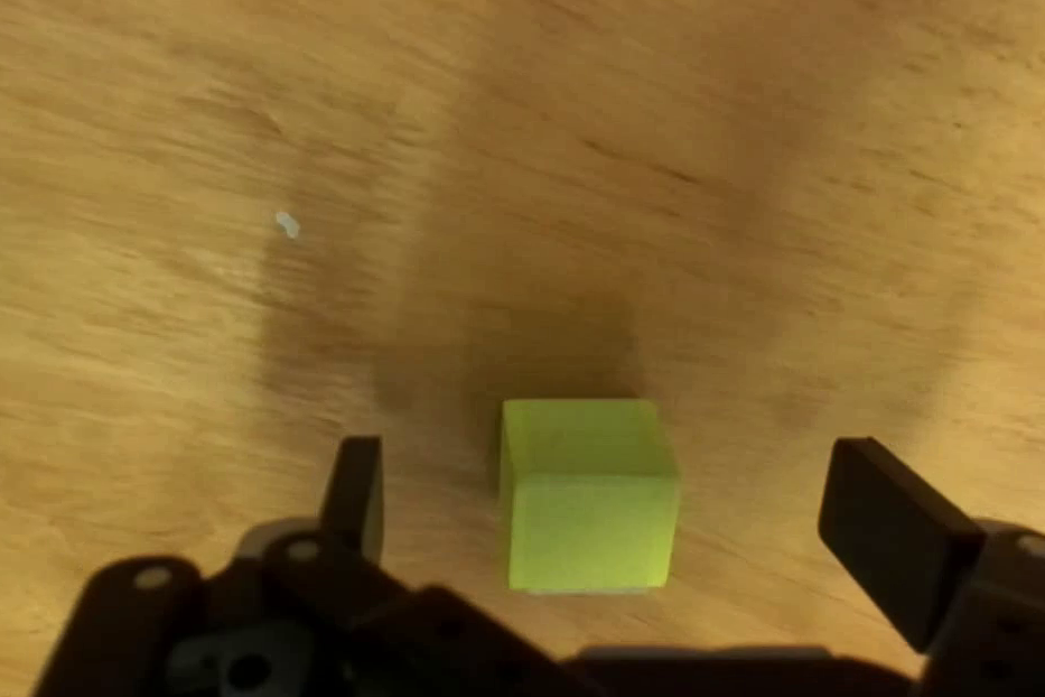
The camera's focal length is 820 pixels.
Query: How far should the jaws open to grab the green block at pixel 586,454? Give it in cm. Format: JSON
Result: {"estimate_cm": 3.4}
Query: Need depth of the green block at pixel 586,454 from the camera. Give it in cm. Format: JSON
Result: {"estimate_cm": 16.3}
